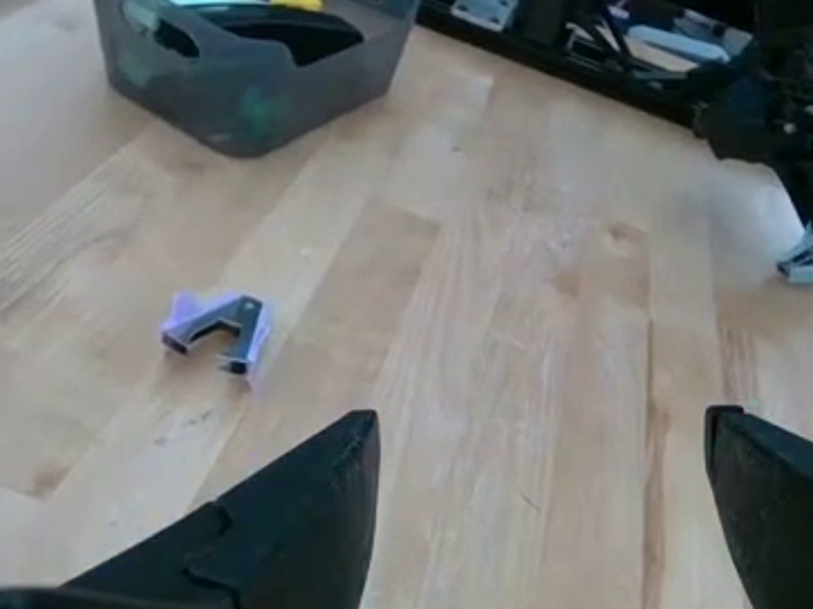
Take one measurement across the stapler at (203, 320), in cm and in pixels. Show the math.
Physical size ≈ 4.2 cm
Opposite edges: (171, 308), (263, 343)
Size in the image = √((263 - 171)² + (343 - 308)²) = 98 px
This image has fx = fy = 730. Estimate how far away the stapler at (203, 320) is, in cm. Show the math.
Depth = focal length · physical size / size in the image = 730 · 4.2 / 98 = 31.3 cm
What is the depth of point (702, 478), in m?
0.364
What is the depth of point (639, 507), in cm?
33.9
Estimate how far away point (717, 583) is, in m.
0.321
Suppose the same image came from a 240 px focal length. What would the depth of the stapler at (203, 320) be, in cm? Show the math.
Depth = focal length · physical size / size in the image = 240 · 4.2 / 98 = 10.3 cm
